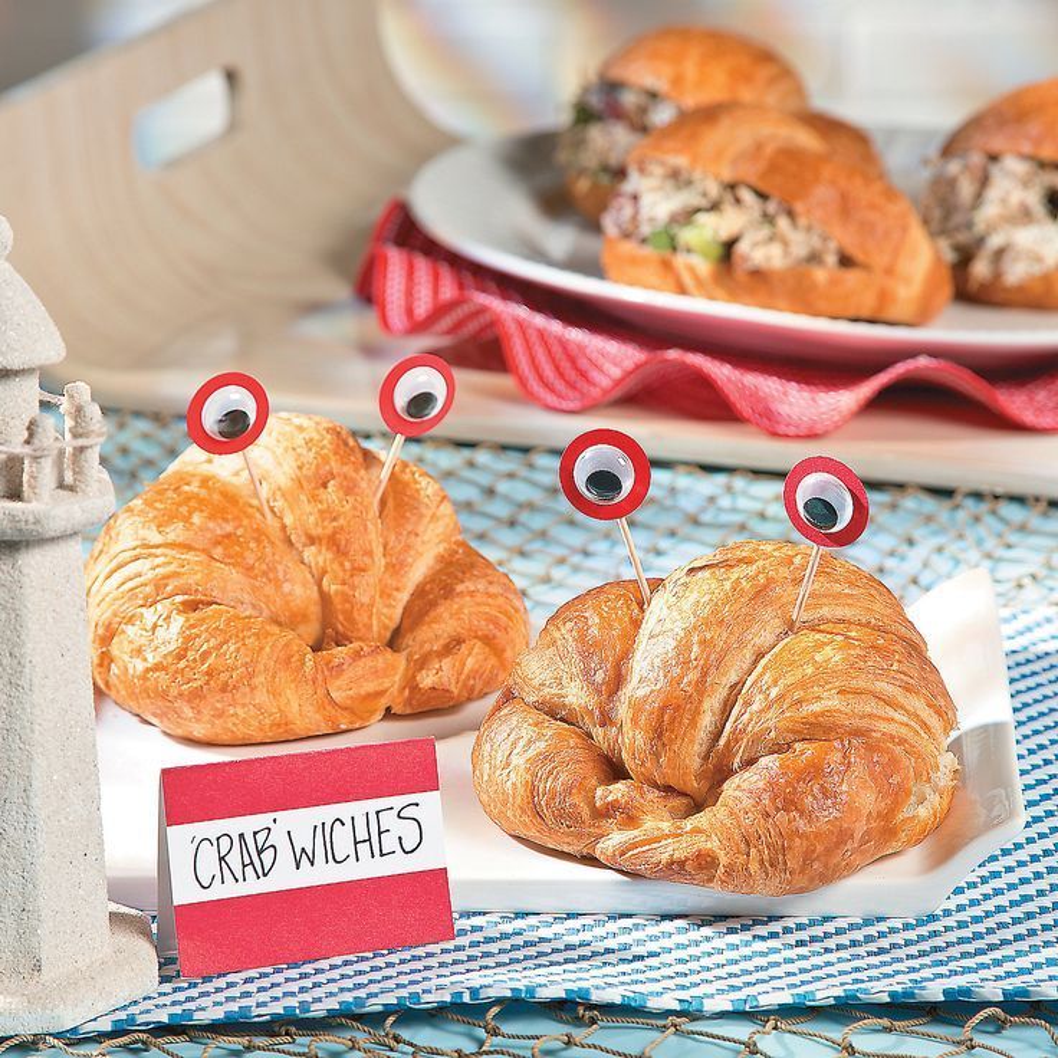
(1) Give me the range from the camera to the red and white striped card.
(a) 120.1 cm
(b) 68.5 cm
Solution: (b)
(2) Let me know the depth of the croissant at pixel (723, 728).
(a) 71.7 cm
(b) 47.9 cm
(c) 32.0 cm
Solution: (a)
(3) Does the wooden skewer stick at pixel (634, 559) lie beyond 200 cm of the camera?
(a) No
(b) Yes
Solution: (a)
